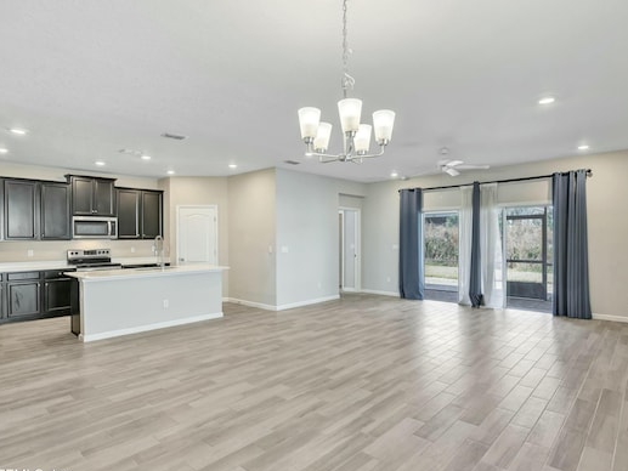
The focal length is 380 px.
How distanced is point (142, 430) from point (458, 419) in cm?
234

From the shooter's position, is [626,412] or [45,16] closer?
[45,16]

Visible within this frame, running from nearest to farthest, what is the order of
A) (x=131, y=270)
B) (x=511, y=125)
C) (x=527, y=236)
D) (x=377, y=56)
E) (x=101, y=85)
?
(x=377, y=56) → (x=101, y=85) → (x=511, y=125) → (x=131, y=270) → (x=527, y=236)

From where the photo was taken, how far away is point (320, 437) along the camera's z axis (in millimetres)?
2630

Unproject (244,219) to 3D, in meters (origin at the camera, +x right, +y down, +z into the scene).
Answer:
(-1.42, -0.34, 7.94)

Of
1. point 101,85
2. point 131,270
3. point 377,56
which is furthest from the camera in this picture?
point 131,270

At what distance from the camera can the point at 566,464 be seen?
7.47 feet

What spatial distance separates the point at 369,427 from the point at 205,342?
294cm

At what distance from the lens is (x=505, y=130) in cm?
475

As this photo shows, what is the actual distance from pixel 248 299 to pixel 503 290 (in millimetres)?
4993

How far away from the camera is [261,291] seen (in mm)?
7535

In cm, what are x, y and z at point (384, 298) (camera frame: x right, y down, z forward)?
(161, 143, 861)

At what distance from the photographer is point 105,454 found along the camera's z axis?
97.2 inches

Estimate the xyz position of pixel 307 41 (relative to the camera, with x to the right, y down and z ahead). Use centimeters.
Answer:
(-4, -134, 265)

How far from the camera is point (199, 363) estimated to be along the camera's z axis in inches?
166

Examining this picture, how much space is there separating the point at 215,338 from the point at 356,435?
3.12m

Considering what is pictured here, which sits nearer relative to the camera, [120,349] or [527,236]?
[120,349]

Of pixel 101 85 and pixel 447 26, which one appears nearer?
pixel 447 26

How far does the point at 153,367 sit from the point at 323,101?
10.8 feet

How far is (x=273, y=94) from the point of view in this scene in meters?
3.61

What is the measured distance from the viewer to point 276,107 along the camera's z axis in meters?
3.97

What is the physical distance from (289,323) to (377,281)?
3.68 meters

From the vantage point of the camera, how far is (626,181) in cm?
587
